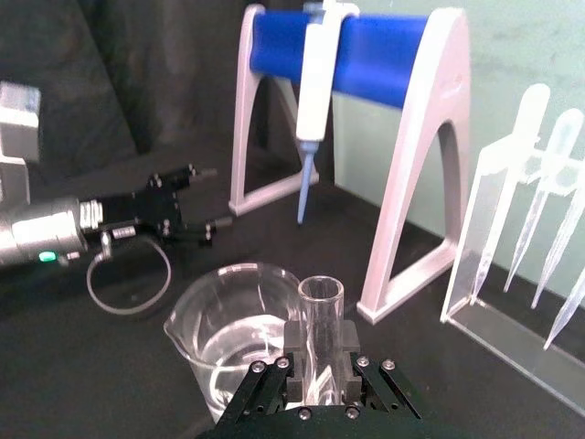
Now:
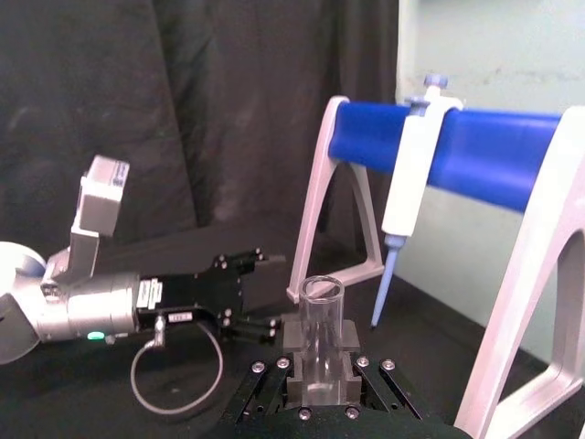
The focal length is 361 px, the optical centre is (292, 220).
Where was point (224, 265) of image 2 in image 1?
[159, 183]
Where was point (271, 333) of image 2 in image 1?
[208, 236]
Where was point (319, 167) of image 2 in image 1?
[243, 82]
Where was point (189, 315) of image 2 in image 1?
[132, 229]
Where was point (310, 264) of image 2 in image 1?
[247, 177]
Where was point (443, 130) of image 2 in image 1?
[342, 37]
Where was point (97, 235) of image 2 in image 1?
[23, 162]
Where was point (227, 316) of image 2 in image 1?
[166, 226]
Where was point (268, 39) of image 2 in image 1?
out of view
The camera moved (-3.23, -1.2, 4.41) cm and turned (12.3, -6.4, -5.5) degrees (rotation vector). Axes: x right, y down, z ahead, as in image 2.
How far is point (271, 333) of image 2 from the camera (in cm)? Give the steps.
In image 1: (208, 236)
Lens distortion: small
Without the rotation = (208, 236) rotated by (-12.3, 6.4, 5.5) degrees = (243, 308)
Disparity in x = 243 − 271 = -28 px
Pixels from centre = 243 − 292 = -49 px
Depth = (focal length × move right − pixels from centre × move ahead) / disparity = (361 × (-3.23) − (-49) × 4.41) / (-28) = (-1166.03 − (-216.09)) / (-28) = -949.94 / (-28) = 33.9 cm
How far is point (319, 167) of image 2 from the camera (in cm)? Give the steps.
In image 1: (243, 82)
Lens distortion: small
Without the rotation = (243, 82) rotated by (-12.3, 6.4, 5.5) degrees = (294, 164)
Disparity in x = 294 − 319 = -25 px
Pixels from centre = 294 − 292 = 2 px
Depth = (focal length × move right − pixels from centre × move ahead) / disparity = (361 × (-3.23) − 2 × 4.41) / (-25) = (-1166.03 − 8.82) / (-25) = -1174.85 / (-25) = 47.0 cm
